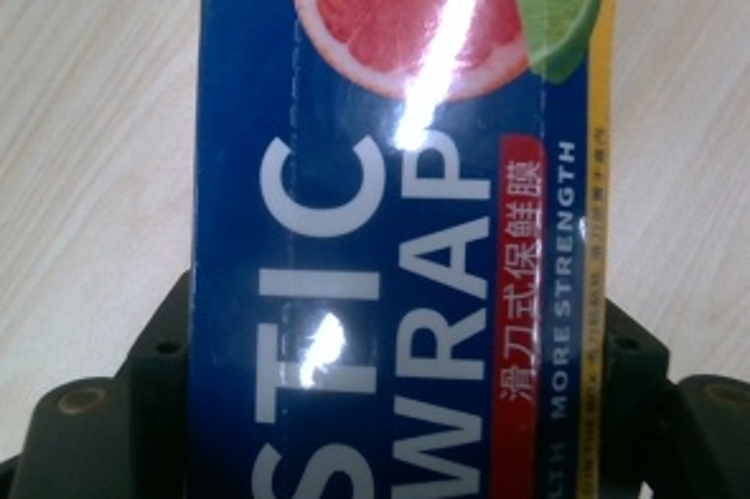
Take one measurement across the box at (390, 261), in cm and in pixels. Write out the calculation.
Physical size ≈ 4.4 cm
Edges: (195, 256), (604, 268)
Size in the image = √((604 - 195)² + (268 - 256)²) = 409 px
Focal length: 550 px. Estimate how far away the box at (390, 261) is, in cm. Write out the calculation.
Depth = focal length · physical size / size in the image = 550 · 4.4 / 409 = 5.9 cm
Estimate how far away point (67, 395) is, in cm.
7.0
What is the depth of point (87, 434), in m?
0.063
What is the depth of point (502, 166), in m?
0.058
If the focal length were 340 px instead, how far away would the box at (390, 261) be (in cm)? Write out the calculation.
Depth = focal length · physical size / size in the image = 340 · 4.4 / 409 = 3.7 cm
